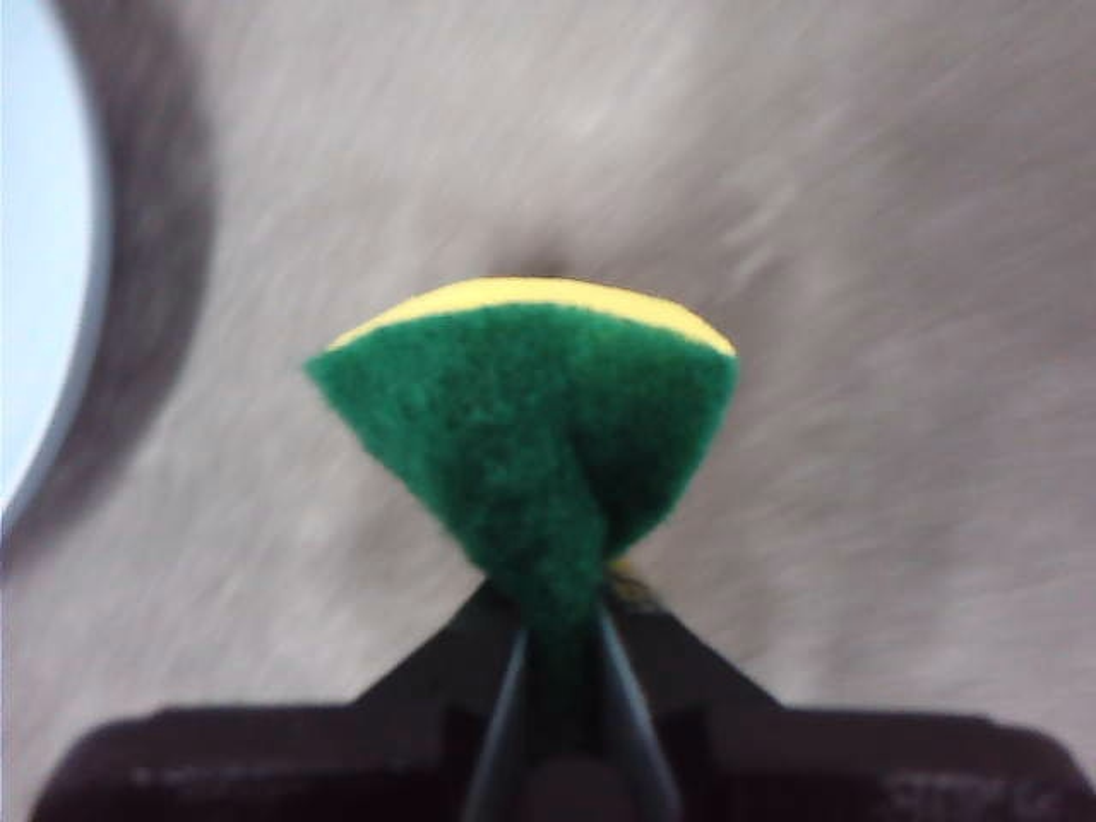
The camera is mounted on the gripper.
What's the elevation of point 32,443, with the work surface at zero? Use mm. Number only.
20
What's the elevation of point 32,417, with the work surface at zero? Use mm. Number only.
17
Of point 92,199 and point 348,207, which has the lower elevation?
point 348,207
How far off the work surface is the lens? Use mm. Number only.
160
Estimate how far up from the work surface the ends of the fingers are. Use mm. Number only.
25
